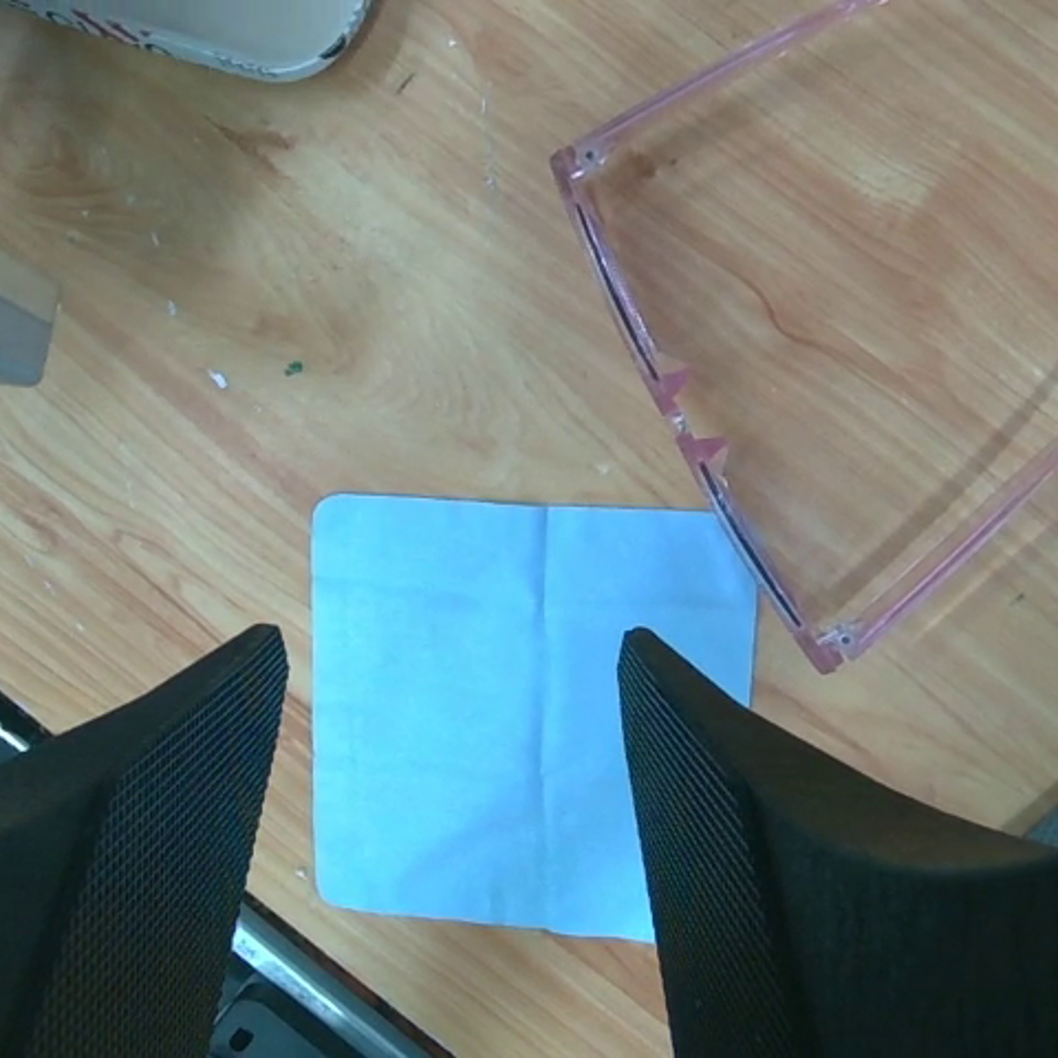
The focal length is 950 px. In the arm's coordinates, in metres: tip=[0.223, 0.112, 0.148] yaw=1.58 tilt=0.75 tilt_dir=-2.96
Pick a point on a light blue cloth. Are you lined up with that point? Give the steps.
Light blue cloth: at (530, 662)
Where the gripper would land if it went straight down: (541, 532)
Offset right in the picture ≈ -0.003 m
Offset up in the picture ≈ -0.040 m
Picture right, in the arm's axes = (cos(yaw), sin(yaw)) = (cos(1.58), sin(1.58)) = (-0.009, 1.000)
Picture up, in the arm's axes = (-sin(yaw), cos(yaw)) = (-1.000, -0.009)
Move = offset right · picture right + offset up · picture up = -0.003 · (-0.009, 1.000) + (-0.040) · (-1.000, -0.009) = (0.040, -0.003) m
Goal = tip + move = (0.223, 0.112) + (0.040, -0.003) = (0.263, 0.109) m
Distance to move = √(0.040² + (-0.003)²) = 0.040 m
Lined up (within 0.02 m)? 0.040 ≥ 0.02, so no
